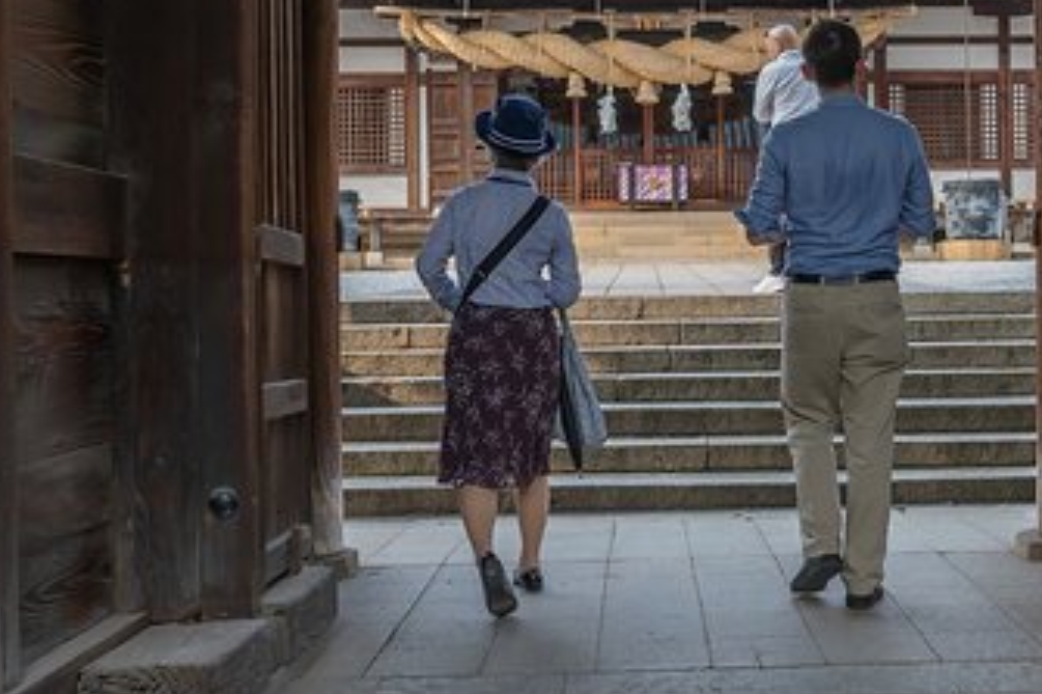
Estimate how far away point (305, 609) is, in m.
4.08
